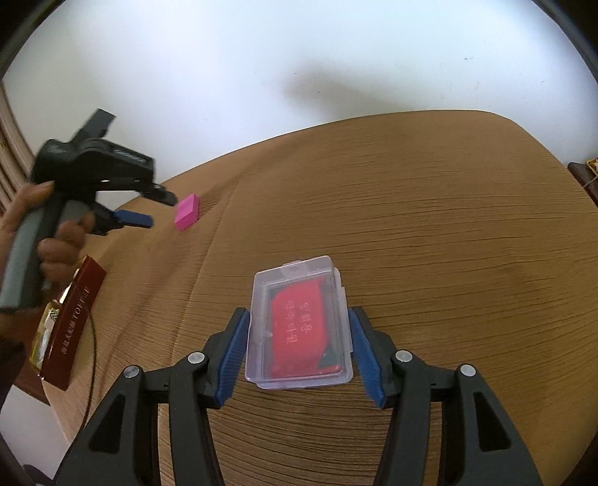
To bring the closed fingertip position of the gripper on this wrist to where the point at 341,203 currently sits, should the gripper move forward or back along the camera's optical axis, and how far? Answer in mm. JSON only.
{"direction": "forward", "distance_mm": 52}

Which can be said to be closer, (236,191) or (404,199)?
(404,199)

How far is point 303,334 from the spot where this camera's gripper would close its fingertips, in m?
0.030

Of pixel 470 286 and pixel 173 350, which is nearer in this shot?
pixel 470 286

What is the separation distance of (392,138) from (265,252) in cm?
20.4

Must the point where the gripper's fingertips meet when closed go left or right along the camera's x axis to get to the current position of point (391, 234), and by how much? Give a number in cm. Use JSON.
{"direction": "right", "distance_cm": 6.3}

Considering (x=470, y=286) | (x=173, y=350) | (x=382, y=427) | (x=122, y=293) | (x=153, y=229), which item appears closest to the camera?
(x=382, y=427)

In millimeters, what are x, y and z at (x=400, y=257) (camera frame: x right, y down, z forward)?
(65, 2, 131)

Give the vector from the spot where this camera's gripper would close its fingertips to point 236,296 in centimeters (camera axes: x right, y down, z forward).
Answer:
(-4.3, -0.6, 2.9)

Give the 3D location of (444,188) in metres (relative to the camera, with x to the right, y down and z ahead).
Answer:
(0.121, -0.053, 0.153)

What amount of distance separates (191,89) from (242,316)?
44.4cm

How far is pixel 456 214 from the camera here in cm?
13.4

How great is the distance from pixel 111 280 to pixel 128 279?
6.6 centimetres

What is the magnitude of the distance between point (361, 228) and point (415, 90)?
12.20 inches

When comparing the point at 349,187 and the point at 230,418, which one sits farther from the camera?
the point at 349,187

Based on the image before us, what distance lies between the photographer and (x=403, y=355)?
7.4 cm

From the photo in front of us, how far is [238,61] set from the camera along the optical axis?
27.9 centimetres

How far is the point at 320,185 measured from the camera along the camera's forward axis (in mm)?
209

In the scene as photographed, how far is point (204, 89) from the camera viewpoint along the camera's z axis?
323 millimetres

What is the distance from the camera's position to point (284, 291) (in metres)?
0.116

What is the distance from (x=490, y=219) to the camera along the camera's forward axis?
0.400 feet

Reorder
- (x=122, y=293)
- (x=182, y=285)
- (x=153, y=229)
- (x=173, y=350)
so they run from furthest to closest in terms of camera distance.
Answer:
(x=153, y=229) → (x=122, y=293) → (x=182, y=285) → (x=173, y=350)

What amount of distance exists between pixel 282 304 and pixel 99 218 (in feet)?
0.772

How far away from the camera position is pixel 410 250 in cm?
13.1

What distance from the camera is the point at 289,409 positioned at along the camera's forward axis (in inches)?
4.04

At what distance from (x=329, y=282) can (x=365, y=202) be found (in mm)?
91

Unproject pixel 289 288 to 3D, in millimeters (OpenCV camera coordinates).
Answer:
(-3, 18, 117)
